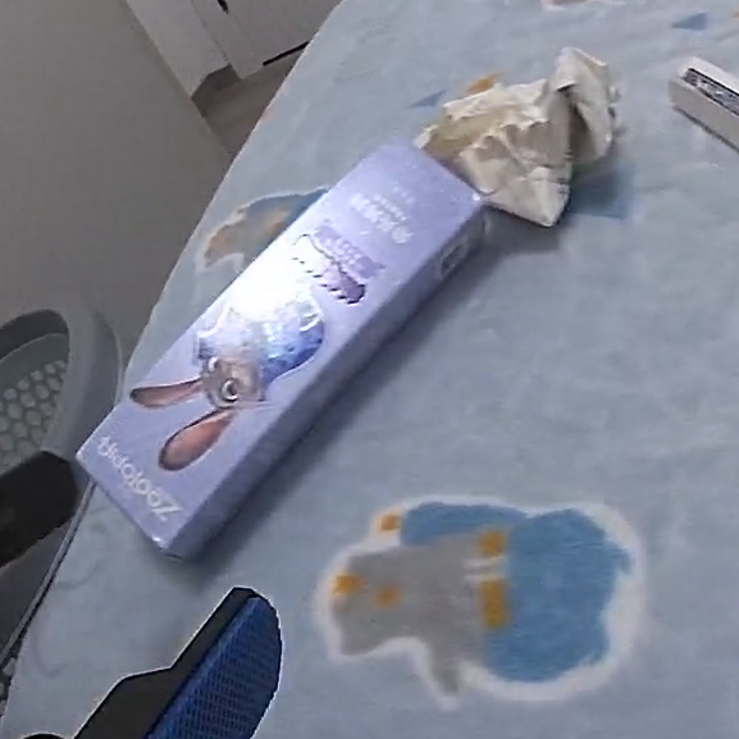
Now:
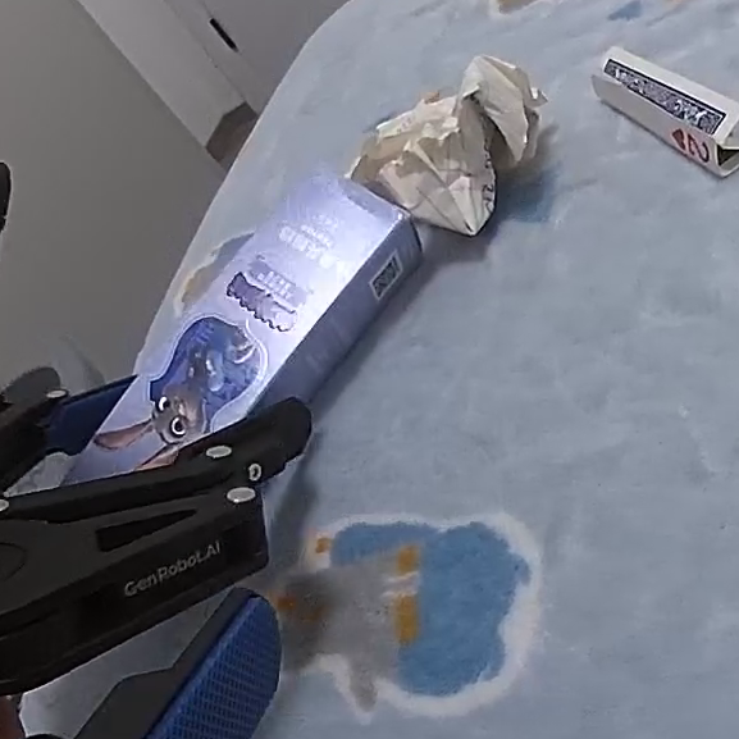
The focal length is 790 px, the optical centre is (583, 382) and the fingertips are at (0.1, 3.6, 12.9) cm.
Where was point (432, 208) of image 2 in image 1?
[509, 195]
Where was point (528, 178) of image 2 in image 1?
[596, 175]
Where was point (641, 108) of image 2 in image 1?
[723, 120]
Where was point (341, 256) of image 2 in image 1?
[417, 233]
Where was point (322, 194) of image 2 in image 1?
[398, 166]
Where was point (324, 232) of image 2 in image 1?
[399, 205]
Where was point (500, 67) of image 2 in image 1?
[588, 62]
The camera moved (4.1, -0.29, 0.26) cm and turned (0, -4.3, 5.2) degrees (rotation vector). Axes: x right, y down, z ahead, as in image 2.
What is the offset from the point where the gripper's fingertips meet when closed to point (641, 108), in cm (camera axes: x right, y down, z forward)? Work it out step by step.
Match in image 1: (723, 120)
Lens distortion: noticeable, but triangulation still works here
Corrected for the turn = (723, 120) rotated by (0, 4.3, -5.2) degrees = (760, 102)
Shift in x = 760 − 641 = 119 px
Pixels from centre = 760 − 583 = 177 px
Depth = (focal length × move right − pixels from centre × move ahead) ÷ shift = (790 × 4.1 − 177 × 0.26) ÷ 119 = (3239 − 46.02) ÷ 119 = 3192.98 ÷ 119 = 26.8 cm
Right of the camera ≈ 2.0 cm
Down from the camera ≈ -9.7 cm
Offset = (right, down, depth) − fingertips = (2.0, -9.7, 26.8) − (0.1, 3.6, 12.9) = (1.9, -13.3, 13.9) cm
Would closing now pinch that exact spot? no
